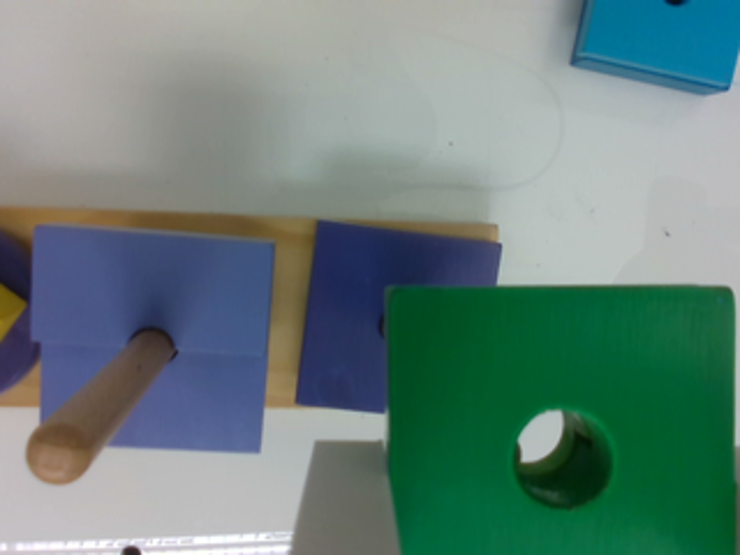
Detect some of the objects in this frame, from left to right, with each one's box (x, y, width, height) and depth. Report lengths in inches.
1. purple round block: [0, 234, 39, 159], 11.2 in
2. yellow block: [0, 284, 25, 56], 10.7 in
3. blue square block: [32, 227, 241, 226], 9.2 in
4. blue square block: [296, 222, 206, 190], 11.8 in
5. blue square block: [571, 0, 169, 95], 12.2 in

